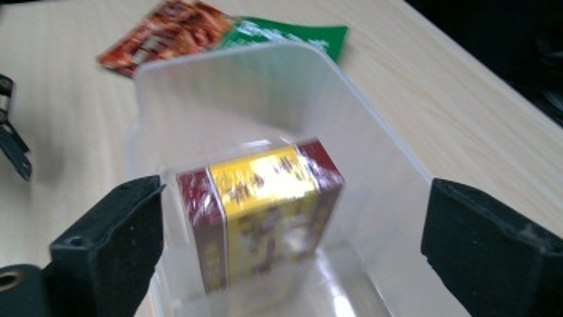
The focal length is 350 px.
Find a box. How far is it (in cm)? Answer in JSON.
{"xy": [259, 197], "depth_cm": 12.4}
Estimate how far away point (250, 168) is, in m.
0.129
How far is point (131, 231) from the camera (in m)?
0.074
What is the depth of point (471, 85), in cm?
37.4
